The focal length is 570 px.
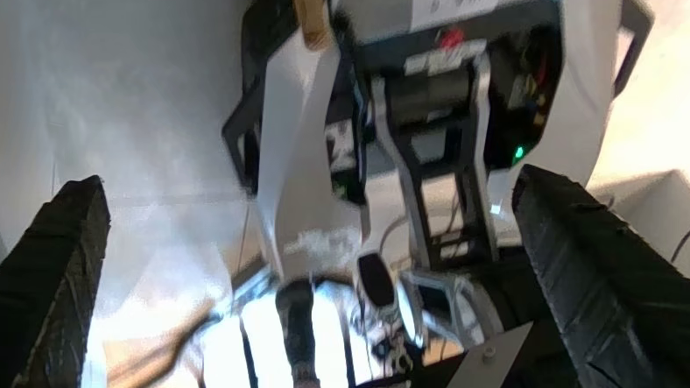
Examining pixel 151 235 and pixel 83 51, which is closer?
pixel 83 51

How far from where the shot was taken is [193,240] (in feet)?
3.914

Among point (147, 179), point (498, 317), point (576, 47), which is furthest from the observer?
point (147, 179)

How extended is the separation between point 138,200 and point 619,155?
41.21 inches

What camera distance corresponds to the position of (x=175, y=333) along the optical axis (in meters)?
1.436

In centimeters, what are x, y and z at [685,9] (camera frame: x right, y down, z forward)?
(59.1, -32.3, 111.3)

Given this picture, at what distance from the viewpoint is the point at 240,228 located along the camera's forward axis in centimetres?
119.5

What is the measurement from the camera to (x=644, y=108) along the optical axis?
1.273 metres

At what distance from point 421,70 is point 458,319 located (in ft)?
0.963

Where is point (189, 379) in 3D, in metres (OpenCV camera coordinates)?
(-0.457, 0.547, 1.611)

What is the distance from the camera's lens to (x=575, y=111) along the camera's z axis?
2.794ft

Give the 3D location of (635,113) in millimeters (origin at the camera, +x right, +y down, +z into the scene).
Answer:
(590, -164, 1279)

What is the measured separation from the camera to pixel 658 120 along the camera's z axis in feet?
4.300

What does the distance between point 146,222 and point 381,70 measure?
2.124 ft

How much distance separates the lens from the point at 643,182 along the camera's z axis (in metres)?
1.464

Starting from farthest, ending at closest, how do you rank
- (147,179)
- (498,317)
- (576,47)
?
(147,179) > (576,47) > (498,317)

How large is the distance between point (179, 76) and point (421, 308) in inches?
19.82

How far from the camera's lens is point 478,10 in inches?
26.09

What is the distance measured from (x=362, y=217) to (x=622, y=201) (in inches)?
34.14

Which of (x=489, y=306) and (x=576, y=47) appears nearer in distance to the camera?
(x=489, y=306)

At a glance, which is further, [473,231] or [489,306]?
[473,231]

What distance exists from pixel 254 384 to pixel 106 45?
43.98 inches

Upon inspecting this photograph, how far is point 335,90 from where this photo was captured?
2.367 feet
